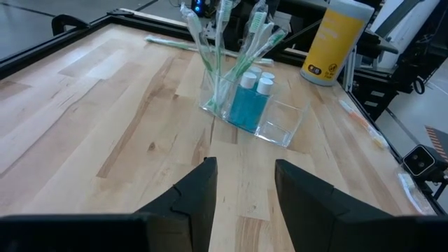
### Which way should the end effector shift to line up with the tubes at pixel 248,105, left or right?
right

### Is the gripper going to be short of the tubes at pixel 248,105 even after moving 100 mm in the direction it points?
yes

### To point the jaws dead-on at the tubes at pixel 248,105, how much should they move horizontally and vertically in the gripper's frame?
23 mm right, then 28 mm down

